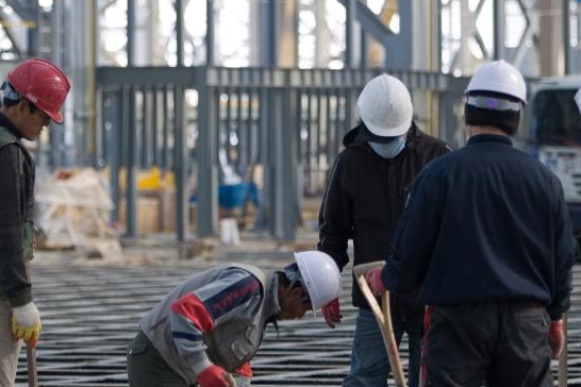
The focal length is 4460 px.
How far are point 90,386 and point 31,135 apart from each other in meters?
10.3

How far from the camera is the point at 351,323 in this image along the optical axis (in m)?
35.9

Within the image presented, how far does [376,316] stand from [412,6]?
51.7 metres

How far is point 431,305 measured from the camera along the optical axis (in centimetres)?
1485

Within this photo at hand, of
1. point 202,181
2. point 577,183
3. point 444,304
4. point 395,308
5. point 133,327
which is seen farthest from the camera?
point 202,181

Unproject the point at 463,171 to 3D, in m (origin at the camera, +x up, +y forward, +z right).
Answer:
(0.07, 14.76, 0.57)

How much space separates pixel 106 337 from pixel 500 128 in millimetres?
18130

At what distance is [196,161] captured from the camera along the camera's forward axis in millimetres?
61396

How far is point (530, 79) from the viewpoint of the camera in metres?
67.5

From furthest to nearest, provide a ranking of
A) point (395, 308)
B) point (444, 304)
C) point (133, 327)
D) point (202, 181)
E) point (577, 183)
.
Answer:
point (202, 181) → point (577, 183) → point (133, 327) → point (395, 308) → point (444, 304)

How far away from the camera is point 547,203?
1486 cm

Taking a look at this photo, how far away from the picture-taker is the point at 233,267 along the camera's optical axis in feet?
51.7

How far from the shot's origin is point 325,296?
15.3m

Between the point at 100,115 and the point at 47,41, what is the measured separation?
2.35 m

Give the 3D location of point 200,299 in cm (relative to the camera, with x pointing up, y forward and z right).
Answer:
(-37, 1545, -31)

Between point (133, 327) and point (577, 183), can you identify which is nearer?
point (133, 327)

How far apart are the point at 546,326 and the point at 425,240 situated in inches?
19.5

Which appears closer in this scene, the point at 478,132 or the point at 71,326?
the point at 478,132

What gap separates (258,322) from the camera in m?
15.6

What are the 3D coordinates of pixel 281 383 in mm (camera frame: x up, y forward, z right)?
(-1150, 27027, -55)

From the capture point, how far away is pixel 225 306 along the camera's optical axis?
15479mm

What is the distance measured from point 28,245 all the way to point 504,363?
2379 millimetres

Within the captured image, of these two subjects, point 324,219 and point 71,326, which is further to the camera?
point 71,326
